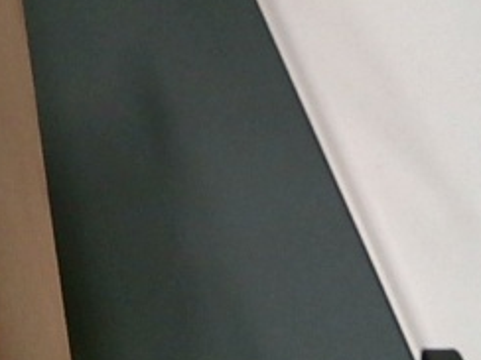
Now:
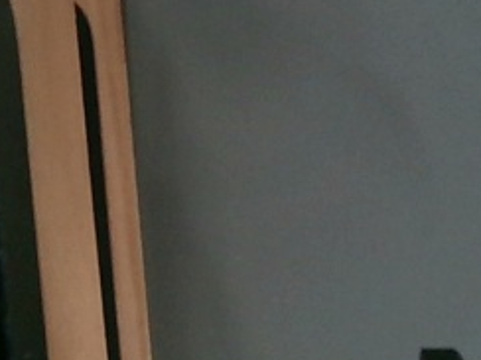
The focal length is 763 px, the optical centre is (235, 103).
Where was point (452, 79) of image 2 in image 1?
[163, 136]
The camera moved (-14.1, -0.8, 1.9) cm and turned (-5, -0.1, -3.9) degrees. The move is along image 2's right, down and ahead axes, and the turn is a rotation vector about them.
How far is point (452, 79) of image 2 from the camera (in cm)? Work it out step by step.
In image 1: (163, 136)
Lens distortion: small
Without the rotation = (163, 136) rotated by (5, 0.1, 3.9) degrees = (165, 64)
Disparity in x = 165 − 452 = -287 px
Pixels from centre = 165 − 235 = -70 px
Depth = (focal length × move right − pixels from centre × move ahead) / disparity = (763 × (-14.1) − (-70) × 1.9) / (-287) = (-10758.3 − (-133)) / (-287) = -10625.3 / (-287) = 37.0 cm
